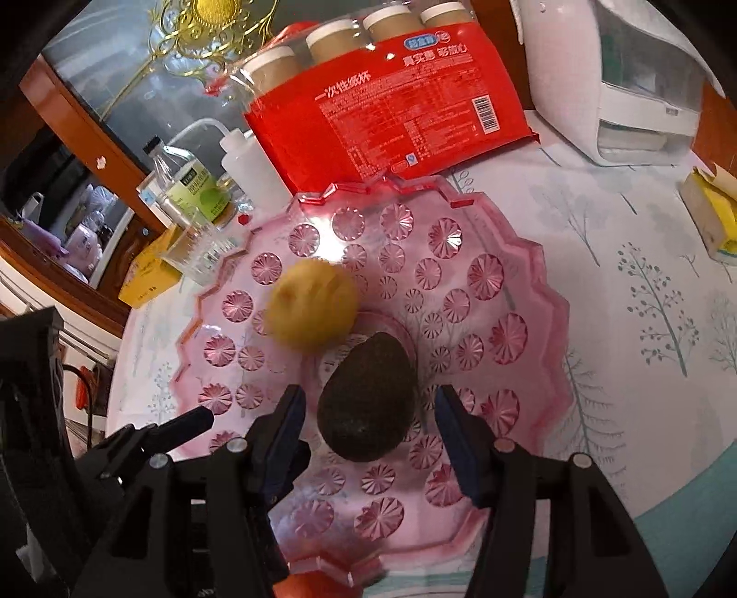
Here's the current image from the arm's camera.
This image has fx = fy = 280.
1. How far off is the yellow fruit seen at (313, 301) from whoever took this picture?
About 180 mm.
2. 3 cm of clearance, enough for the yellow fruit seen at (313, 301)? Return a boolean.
false
